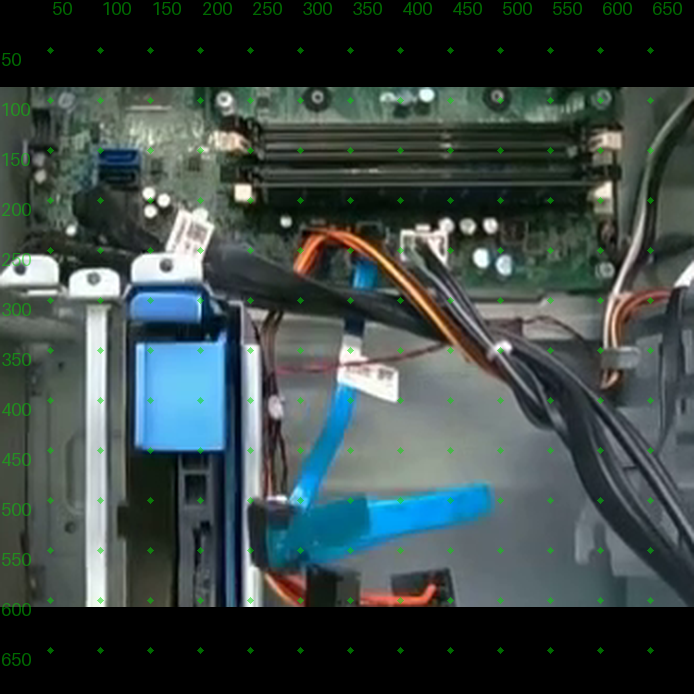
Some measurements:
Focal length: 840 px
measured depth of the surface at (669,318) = 29.0 cm
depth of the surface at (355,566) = 35.6 cm
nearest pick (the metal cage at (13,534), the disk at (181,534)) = the disk
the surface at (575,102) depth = 35.9 cm
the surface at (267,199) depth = 33.1 cm
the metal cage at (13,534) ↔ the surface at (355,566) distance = 14.2 cm
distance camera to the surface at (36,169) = 33.2 cm
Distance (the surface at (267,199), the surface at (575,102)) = 13.6 cm
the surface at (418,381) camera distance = 36.5 cm
